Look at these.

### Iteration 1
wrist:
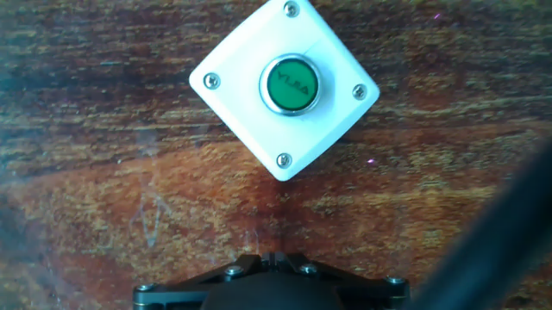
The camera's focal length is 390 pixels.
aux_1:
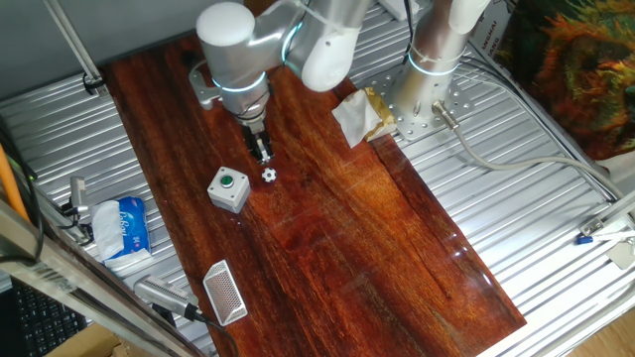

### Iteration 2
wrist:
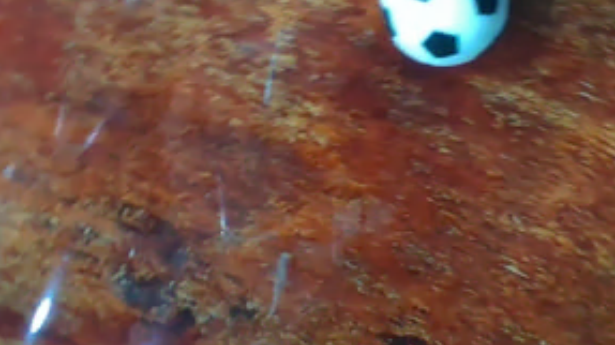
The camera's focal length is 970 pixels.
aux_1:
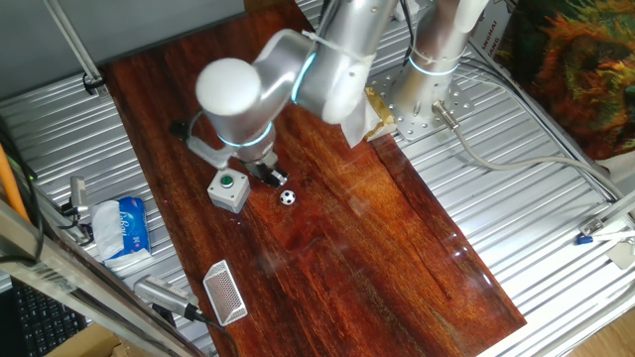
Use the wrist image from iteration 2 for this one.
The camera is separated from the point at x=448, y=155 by 30.2 centimetres.
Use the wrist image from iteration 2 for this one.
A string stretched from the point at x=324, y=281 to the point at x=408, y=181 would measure 4.3 centimetres.
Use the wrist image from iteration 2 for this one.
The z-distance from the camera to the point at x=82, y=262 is 32.1 centimetres.
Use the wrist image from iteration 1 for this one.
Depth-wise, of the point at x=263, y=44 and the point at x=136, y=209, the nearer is the point at x=263, y=44.
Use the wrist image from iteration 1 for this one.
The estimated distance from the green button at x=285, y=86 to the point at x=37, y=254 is 19.9 centimetres.
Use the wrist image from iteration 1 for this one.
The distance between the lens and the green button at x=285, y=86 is 18.0 centimetres.
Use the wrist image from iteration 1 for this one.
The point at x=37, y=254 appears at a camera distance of 25.2 centimetres.
